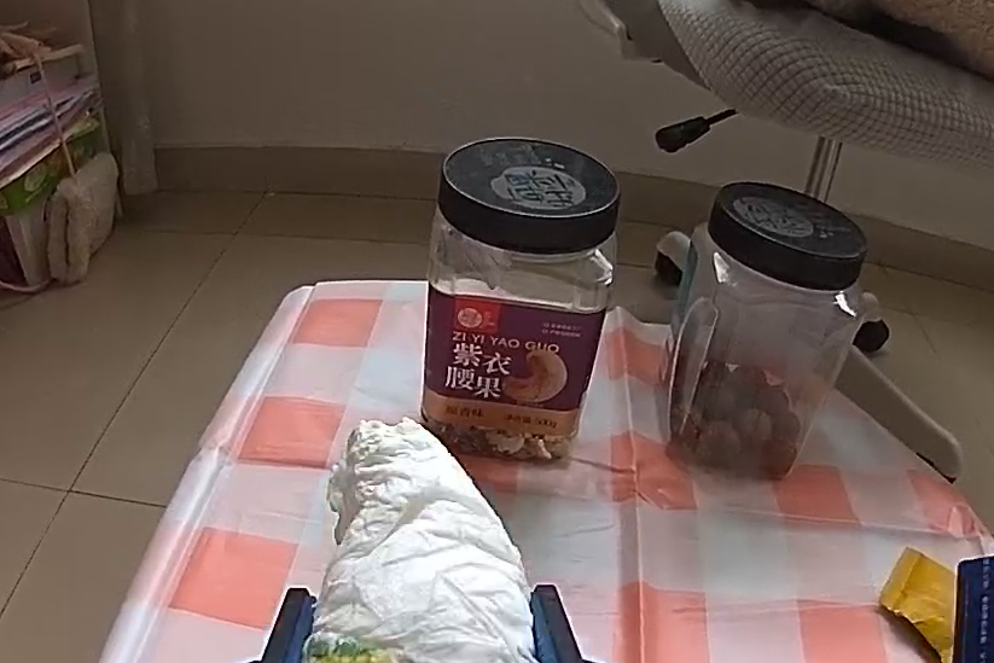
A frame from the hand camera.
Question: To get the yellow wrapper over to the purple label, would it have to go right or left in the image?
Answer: left

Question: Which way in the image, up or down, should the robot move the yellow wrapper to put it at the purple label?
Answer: up

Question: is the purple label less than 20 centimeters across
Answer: yes

